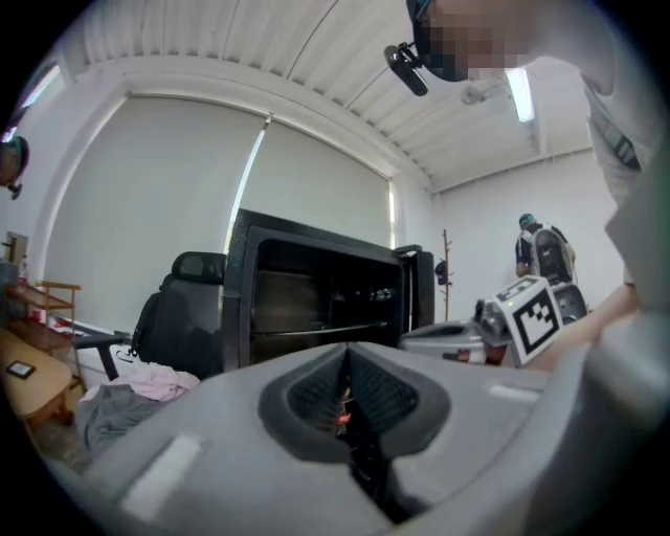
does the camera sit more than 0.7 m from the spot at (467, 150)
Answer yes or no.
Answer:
Yes
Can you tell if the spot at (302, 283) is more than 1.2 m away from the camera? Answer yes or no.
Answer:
No
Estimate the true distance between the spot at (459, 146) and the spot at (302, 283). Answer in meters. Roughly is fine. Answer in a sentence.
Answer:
distance from the spot at (459, 146) to the spot at (302, 283) is roughly 2.6 m
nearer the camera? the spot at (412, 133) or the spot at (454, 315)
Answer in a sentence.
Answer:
Between the spot at (412, 133) and the spot at (454, 315), the lens is nearest to the spot at (412, 133).
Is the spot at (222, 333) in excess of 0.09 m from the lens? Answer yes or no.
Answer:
Yes
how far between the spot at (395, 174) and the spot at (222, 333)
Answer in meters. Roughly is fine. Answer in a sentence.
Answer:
The 3D distance between the spot at (395, 174) and the spot at (222, 333) comes to 2.4 m.
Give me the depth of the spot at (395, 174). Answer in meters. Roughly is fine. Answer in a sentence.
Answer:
Looking through the camera, the spot at (395, 174) is about 2.0 m away.
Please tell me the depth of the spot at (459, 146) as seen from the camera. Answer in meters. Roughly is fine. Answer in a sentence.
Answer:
Looking through the camera, the spot at (459, 146) is about 1.5 m away.
